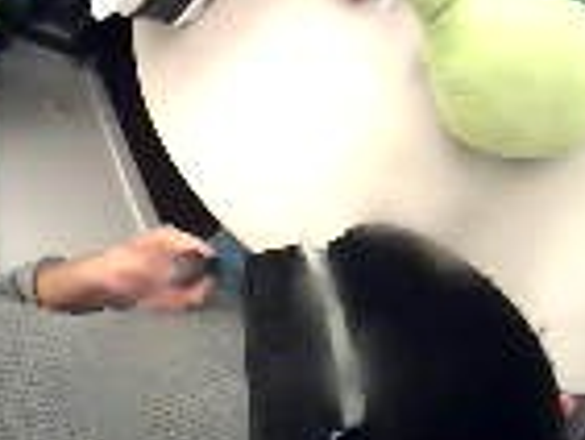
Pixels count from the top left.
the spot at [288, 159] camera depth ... 12 inches
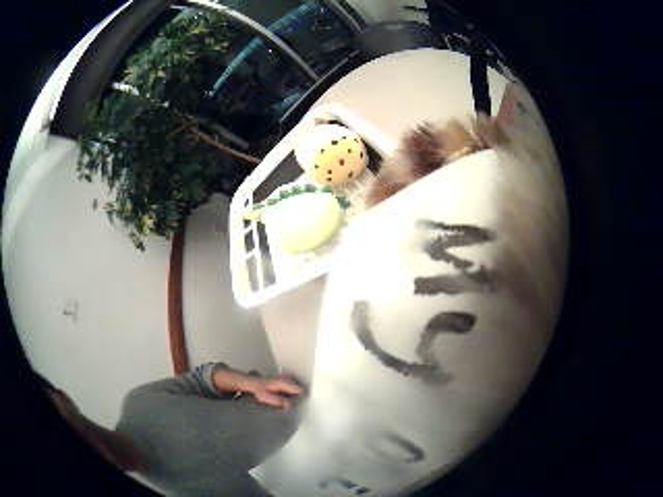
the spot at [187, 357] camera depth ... 29 inches
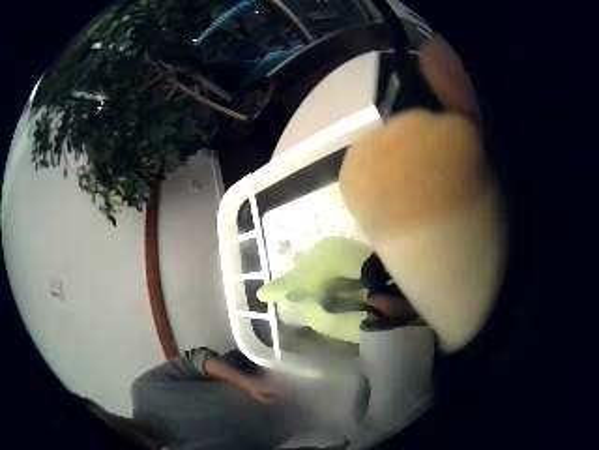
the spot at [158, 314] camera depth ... 27 inches
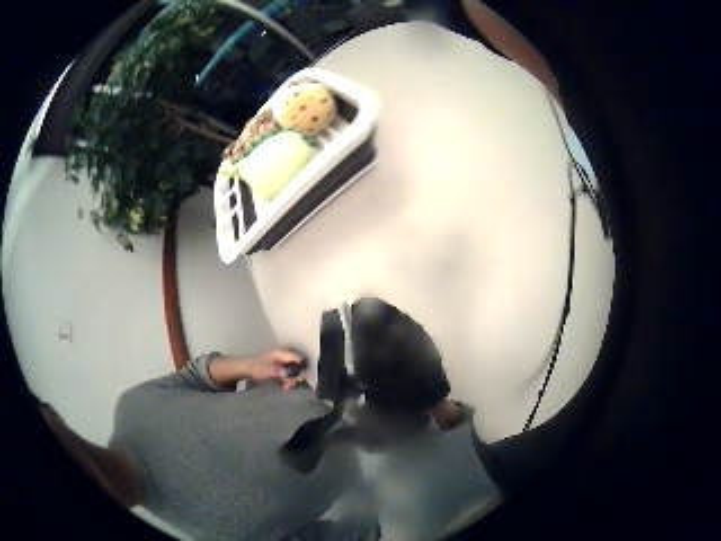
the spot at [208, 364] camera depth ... 17 inches
